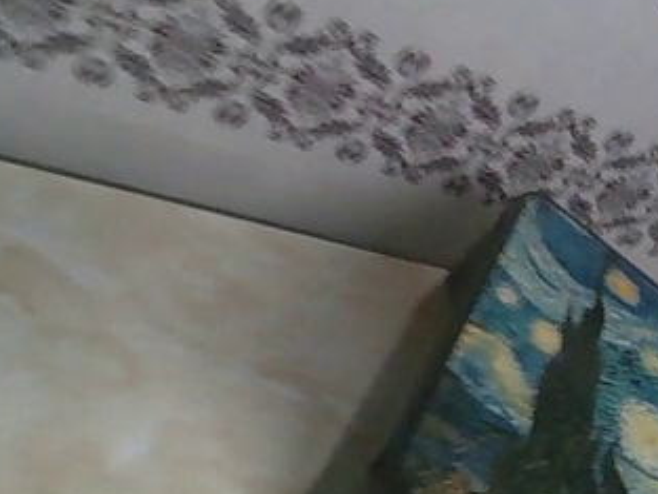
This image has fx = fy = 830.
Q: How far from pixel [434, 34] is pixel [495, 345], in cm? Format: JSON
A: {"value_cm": 13.3}
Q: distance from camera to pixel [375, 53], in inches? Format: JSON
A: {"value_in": 13.7}
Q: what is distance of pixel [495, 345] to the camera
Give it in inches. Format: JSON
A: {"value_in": 11.5}
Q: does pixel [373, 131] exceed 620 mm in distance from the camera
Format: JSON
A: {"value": false}
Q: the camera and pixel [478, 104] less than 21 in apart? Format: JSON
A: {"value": true}
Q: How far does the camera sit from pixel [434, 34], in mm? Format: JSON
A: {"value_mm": 342}
